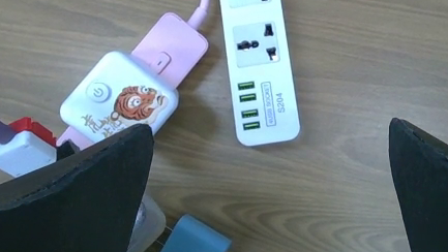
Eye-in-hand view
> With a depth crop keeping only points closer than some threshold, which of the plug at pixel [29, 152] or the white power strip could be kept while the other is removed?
The plug
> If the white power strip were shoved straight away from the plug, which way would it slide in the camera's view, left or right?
Right
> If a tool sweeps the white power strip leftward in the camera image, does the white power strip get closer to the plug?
Yes
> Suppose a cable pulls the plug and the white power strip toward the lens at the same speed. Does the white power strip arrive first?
No
